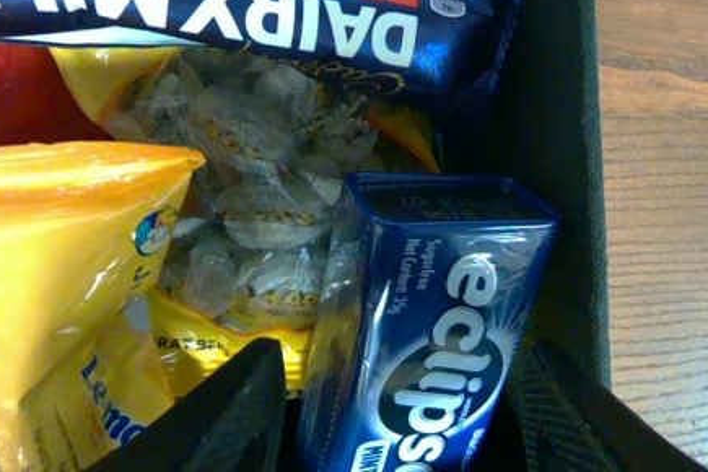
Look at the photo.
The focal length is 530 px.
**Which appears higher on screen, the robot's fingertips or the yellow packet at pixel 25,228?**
The yellow packet at pixel 25,228

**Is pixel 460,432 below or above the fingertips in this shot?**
Below

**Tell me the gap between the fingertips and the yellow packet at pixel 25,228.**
About 6.2 cm

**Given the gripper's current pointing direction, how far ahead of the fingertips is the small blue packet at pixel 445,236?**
About 0.6 cm

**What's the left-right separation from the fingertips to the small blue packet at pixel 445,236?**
Right: 0.9 cm

